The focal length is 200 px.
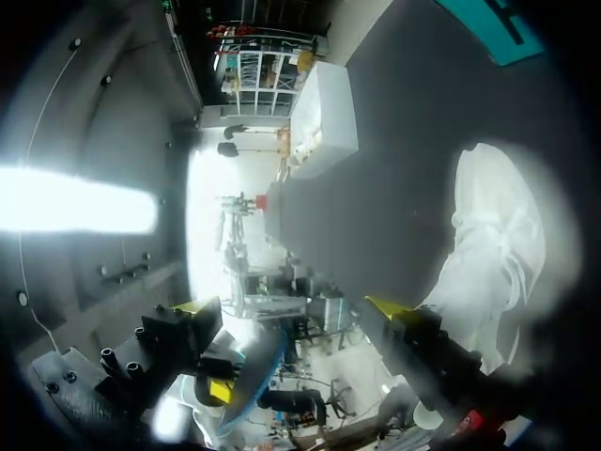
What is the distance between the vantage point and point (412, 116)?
0.832 feet

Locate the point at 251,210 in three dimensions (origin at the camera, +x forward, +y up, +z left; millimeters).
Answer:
(4236, 368, 945)

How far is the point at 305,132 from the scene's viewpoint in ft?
1.812

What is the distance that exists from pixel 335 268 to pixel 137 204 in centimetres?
378.8

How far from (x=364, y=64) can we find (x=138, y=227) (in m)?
4.029

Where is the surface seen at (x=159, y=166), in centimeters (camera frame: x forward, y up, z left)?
(348.3, 134.5, 298.2)

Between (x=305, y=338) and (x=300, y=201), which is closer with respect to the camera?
(x=300, y=201)

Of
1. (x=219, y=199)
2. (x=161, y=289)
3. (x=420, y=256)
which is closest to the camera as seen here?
(x=420, y=256)

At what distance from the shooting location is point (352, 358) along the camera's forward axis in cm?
182.5

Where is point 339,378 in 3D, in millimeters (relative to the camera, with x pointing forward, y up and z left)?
(2078, -2038, -607)

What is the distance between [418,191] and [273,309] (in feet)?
7.054

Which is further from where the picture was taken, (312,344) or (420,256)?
(312,344)

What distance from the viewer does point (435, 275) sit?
235 millimetres

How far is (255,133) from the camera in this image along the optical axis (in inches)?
183.08

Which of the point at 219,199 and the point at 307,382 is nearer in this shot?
the point at 219,199

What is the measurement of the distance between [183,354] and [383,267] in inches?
15.09

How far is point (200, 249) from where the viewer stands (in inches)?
171.66

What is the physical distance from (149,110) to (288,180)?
138.98 inches

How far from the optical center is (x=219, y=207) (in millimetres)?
1679

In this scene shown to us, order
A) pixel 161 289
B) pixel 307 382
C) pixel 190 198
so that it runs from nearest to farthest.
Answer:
pixel 307 382
pixel 161 289
pixel 190 198

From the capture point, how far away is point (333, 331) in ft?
6.159

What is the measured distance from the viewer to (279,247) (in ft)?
14.857

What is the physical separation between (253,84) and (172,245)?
4111mm
